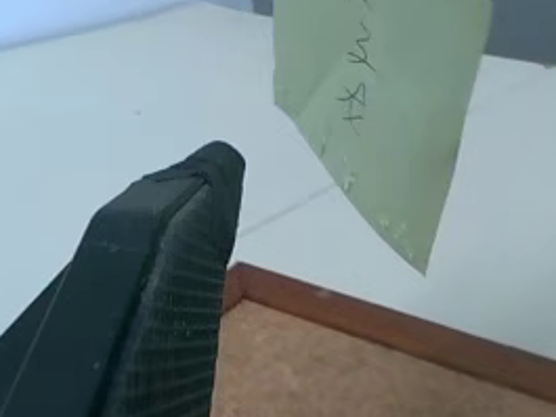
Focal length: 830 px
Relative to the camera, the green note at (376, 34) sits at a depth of 5 inches.
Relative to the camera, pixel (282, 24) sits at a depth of 6 inches.
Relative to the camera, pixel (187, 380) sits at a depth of 3 inches.
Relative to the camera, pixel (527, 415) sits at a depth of 10 inches.
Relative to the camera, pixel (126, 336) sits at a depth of 3 inches.
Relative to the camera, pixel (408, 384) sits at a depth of 10 inches.
